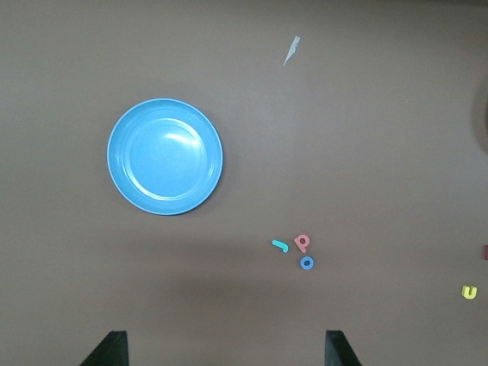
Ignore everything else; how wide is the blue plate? 7.9 inches
